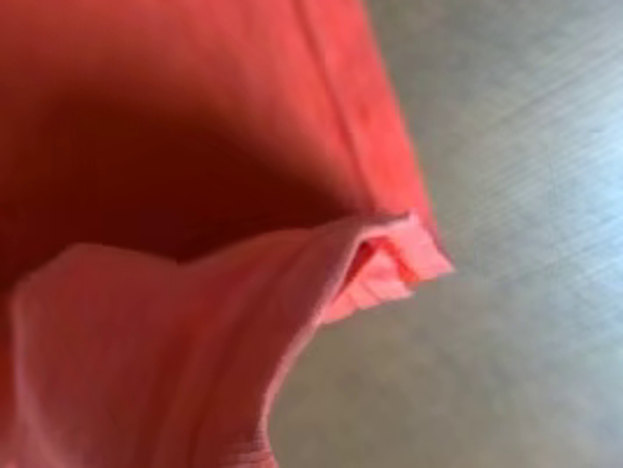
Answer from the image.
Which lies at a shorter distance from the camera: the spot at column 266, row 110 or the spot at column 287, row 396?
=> the spot at column 266, row 110
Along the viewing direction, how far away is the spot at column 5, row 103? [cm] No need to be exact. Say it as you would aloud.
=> nineteen centimetres
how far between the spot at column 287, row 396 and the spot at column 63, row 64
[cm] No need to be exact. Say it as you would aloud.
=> twelve centimetres
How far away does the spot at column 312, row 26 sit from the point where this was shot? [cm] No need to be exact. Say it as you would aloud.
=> nineteen centimetres
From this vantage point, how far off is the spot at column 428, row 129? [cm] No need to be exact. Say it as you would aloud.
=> twenty-one centimetres
